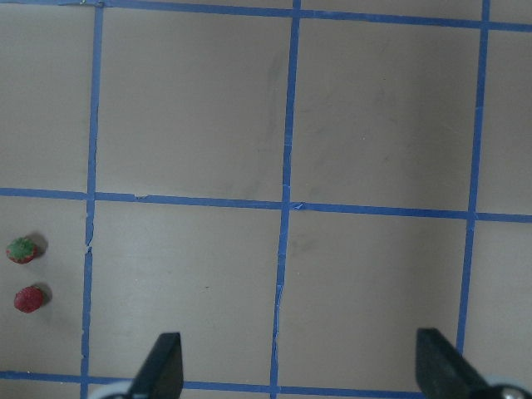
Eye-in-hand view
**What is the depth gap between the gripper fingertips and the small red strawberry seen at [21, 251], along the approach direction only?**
Approximately 11.5 in.

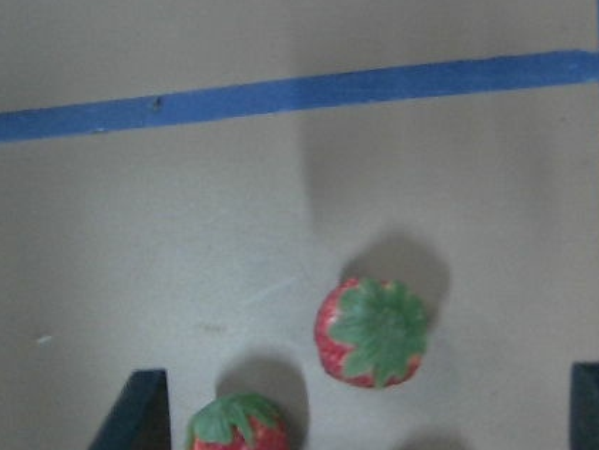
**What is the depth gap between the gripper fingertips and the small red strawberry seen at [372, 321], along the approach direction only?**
Approximately 0.8 in.

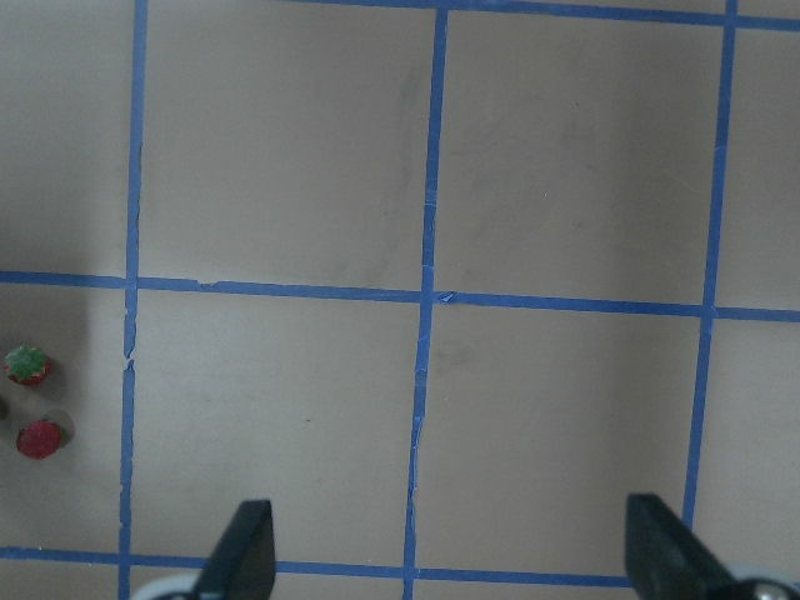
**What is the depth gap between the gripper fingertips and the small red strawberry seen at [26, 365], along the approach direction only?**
Approximately 11.4 in.

